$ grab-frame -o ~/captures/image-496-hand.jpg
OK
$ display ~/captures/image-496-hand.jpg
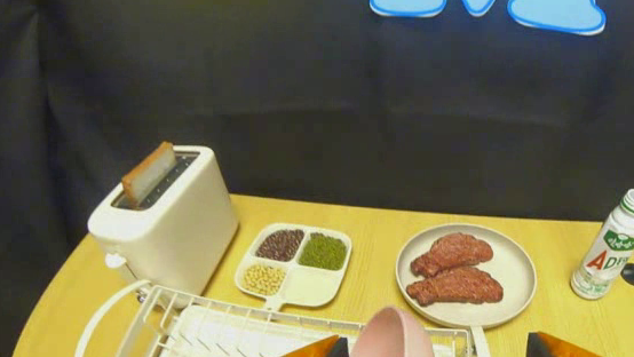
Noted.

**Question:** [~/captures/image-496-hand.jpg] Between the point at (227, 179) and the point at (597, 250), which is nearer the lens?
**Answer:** The point at (597, 250)

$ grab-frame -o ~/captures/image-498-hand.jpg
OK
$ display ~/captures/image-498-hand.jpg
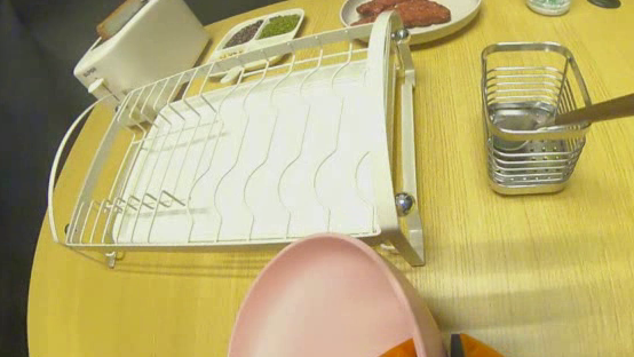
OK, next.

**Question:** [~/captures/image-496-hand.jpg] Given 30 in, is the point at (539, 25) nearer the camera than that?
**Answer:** Yes

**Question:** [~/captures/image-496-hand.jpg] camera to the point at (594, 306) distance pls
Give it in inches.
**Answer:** Approx. 14.7 in

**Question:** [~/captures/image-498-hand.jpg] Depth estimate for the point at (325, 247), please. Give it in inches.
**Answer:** Approx. 7.9 in

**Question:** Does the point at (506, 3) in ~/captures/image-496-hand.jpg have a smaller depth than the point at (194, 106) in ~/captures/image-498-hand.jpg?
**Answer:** Yes

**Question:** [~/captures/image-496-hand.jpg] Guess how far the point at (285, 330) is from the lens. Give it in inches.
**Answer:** Approx. 16.9 in

